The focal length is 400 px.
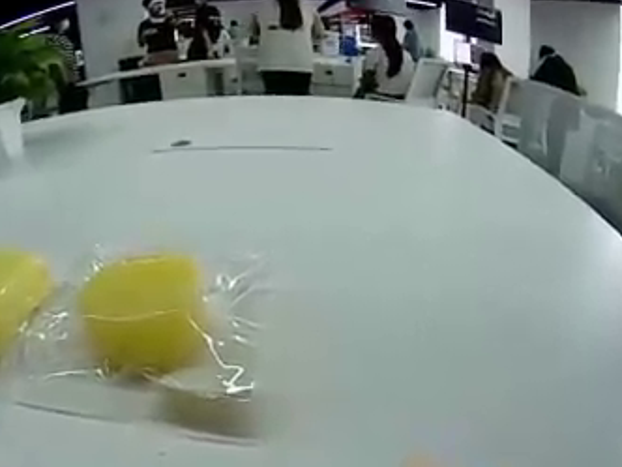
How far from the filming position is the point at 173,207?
406 mm

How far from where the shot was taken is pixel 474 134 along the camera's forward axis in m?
0.88

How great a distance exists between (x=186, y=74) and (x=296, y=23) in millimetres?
1049

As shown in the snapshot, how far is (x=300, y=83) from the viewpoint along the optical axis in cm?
270.7

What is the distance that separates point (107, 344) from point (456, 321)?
0.23m

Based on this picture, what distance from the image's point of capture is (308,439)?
176 mm

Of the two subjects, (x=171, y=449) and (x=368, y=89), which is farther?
(x=368, y=89)

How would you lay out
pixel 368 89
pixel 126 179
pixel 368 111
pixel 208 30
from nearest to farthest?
1. pixel 126 179
2. pixel 368 111
3. pixel 368 89
4. pixel 208 30

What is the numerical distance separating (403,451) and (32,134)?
3.757 ft

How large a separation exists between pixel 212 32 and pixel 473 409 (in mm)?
4472

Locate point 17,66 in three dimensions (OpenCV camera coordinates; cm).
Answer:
(-55.6, -38.4, 59.7)

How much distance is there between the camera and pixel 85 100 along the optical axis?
3.51 m

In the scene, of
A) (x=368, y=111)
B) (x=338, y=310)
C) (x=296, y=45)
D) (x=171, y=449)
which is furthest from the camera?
(x=296, y=45)

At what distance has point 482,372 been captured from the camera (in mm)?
225

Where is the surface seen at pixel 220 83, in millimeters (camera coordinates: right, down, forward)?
(-719, -1345, 3259)

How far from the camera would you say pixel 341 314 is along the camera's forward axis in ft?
0.87

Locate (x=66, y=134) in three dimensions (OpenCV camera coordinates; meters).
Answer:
(-0.561, -0.266, 0.799)

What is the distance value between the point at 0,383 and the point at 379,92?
2.84 metres

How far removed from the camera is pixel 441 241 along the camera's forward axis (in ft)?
1.22

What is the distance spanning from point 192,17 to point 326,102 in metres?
3.68

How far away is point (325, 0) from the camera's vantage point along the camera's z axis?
6.05 m

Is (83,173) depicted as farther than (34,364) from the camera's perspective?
Yes

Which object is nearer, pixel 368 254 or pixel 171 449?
pixel 171 449
